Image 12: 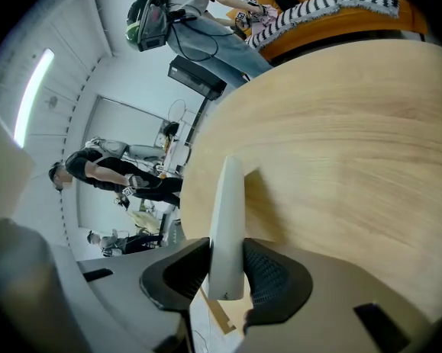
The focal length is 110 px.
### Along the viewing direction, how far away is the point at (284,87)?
15.7 centimeters

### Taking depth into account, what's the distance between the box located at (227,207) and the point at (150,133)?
300.7 centimeters

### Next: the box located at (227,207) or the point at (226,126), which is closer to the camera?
the box located at (227,207)

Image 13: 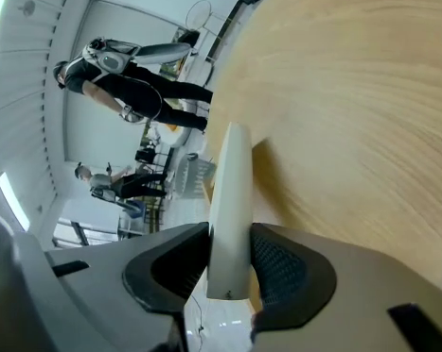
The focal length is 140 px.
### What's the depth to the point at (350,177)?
8.4 centimeters

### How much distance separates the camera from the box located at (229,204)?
10.6 centimeters

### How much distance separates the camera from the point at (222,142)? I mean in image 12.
28.6 centimeters

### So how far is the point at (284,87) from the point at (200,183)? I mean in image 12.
30.0 centimeters

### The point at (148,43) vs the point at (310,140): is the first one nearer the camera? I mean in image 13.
nope

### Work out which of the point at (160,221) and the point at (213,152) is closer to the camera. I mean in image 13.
the point at (213,152)

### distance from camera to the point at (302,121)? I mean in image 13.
12.3 centimeters

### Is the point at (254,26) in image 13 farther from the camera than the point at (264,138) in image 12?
yep

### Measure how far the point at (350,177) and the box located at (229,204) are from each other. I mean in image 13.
9.4 centimeters

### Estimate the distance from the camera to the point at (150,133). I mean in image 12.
239.4 centimeters

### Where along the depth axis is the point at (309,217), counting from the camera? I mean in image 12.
9.2 centimeters

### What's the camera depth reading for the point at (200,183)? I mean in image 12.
33.1 centimeters

